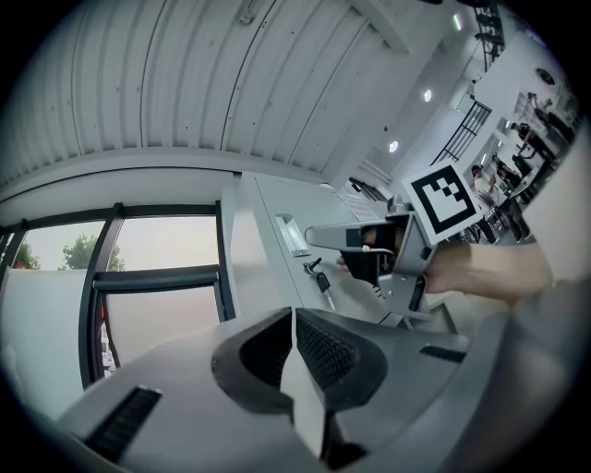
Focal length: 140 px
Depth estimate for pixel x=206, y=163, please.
969 millimeters

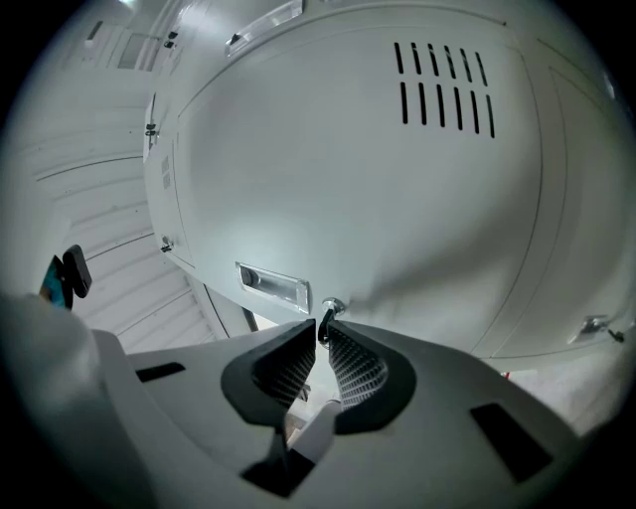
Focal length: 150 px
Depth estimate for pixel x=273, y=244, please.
137 millimeters

